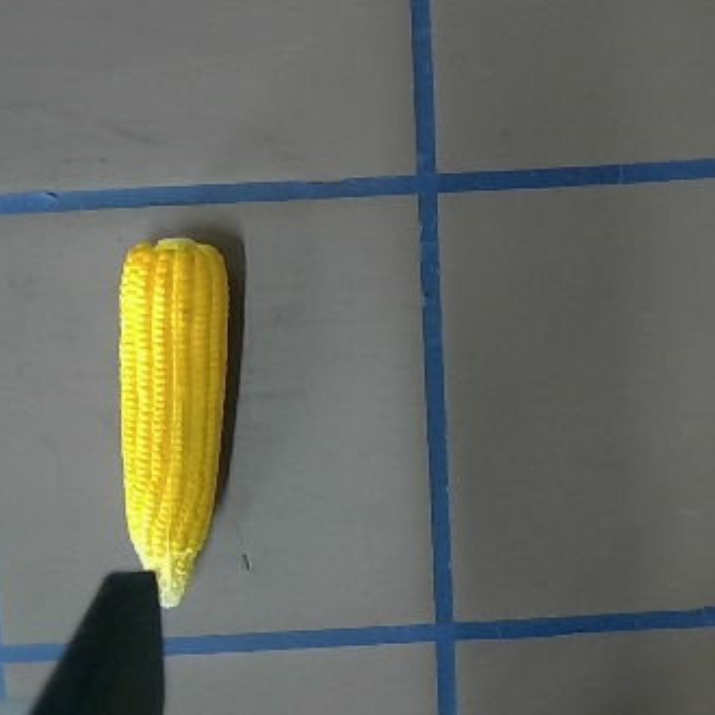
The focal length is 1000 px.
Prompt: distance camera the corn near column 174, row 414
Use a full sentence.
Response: The range from the camera to the corn near column 174, row 414 is 479 mm.

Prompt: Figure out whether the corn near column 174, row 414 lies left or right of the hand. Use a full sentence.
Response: With respect to the fingers, the corn near column 174, row 414 is located on the left.

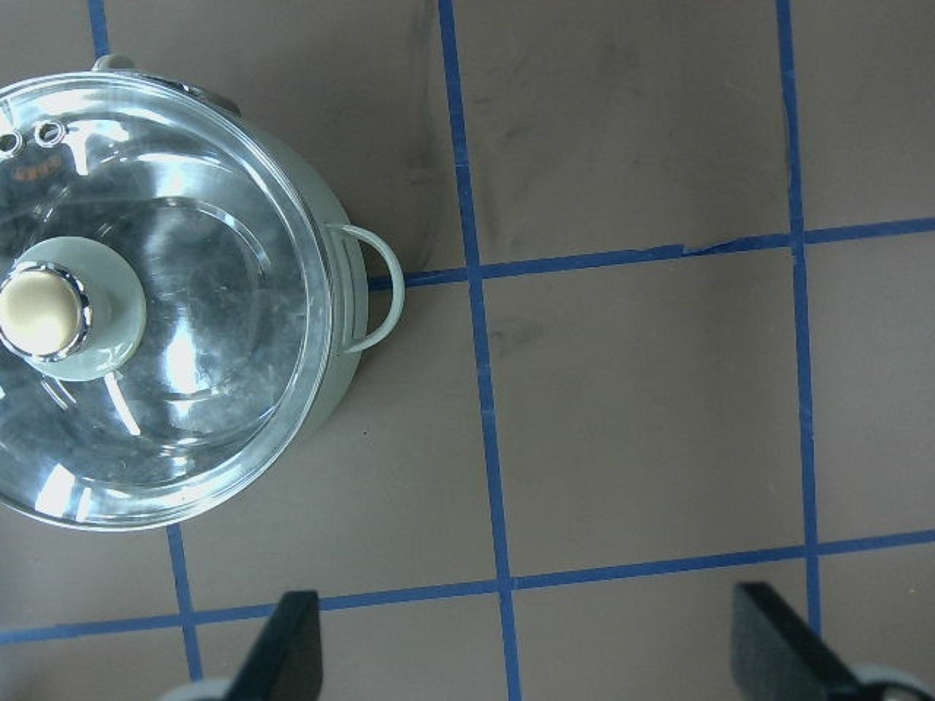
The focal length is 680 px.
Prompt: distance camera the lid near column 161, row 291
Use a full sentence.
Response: The range from the camera to the lid near column 161, row 291 is 362 mm.

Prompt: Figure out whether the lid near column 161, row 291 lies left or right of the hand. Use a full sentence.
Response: With respect to the fingers, the lid near column 161, row 291 is located on the left.

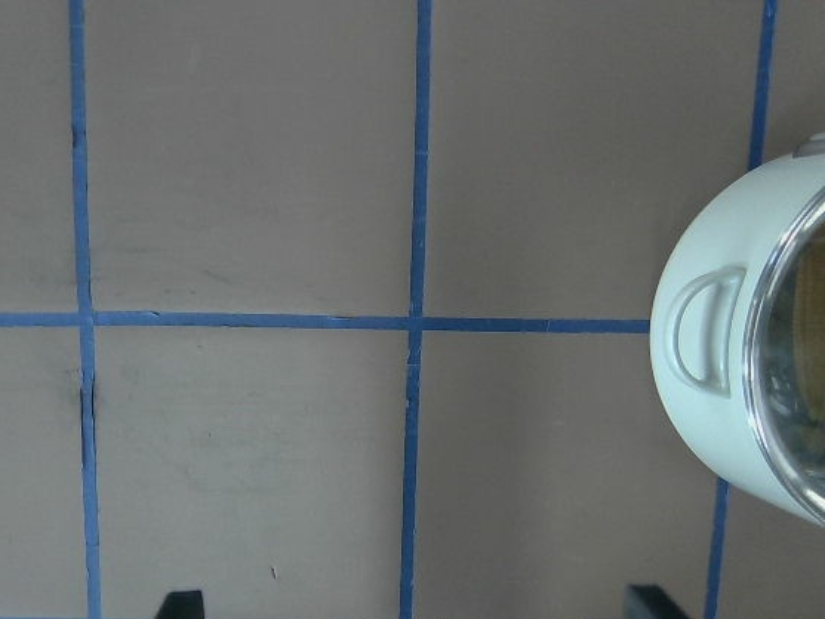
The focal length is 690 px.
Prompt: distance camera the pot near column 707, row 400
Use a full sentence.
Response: The range from the camera to the pot near column 707, row 400 is 422 mm.

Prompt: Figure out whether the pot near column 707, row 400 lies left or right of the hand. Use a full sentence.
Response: With respect to the fingers, the pot near column 707, row 400 is located on the right.

